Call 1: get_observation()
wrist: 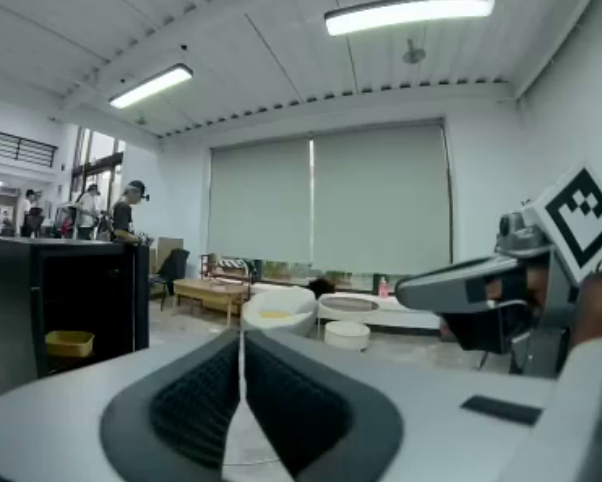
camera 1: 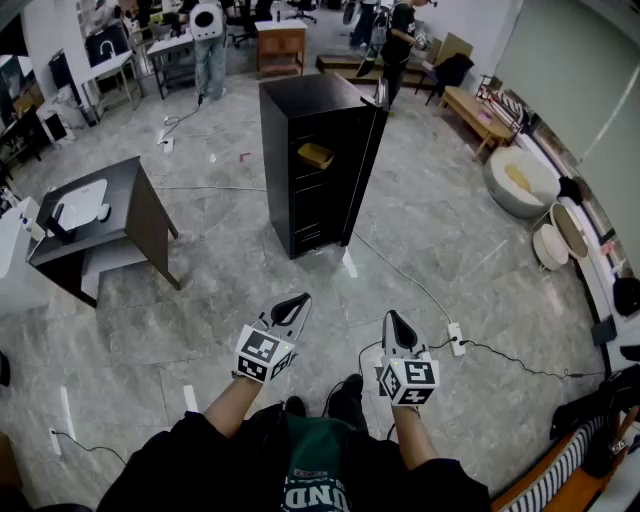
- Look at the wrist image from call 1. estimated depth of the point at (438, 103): 2.76 meters
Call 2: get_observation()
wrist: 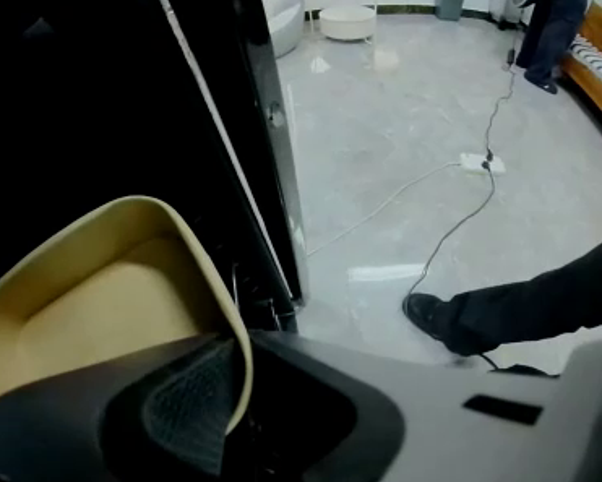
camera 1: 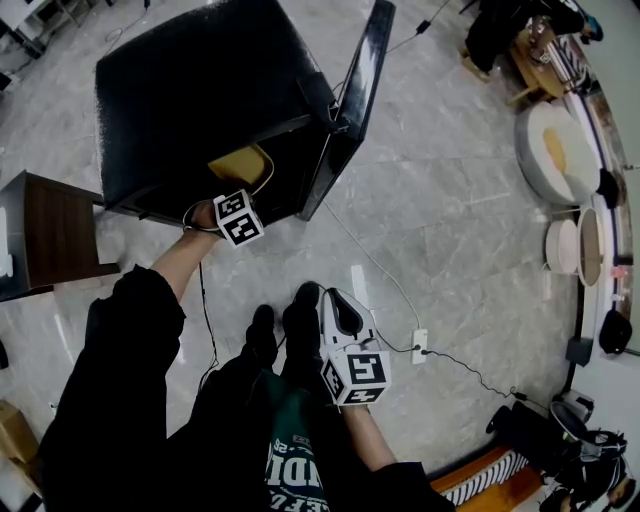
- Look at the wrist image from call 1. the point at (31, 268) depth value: 0.35 meters
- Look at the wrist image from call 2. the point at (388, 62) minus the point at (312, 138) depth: 0.30 meters
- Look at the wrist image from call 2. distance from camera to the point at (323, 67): 1.52 meters
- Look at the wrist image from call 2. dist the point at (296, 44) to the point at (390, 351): 2.10 meters
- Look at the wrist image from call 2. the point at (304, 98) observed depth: 1.38 meters
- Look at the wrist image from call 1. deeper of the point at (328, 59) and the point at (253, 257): the point at (253, 257)
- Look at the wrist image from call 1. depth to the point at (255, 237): 3.65 meters
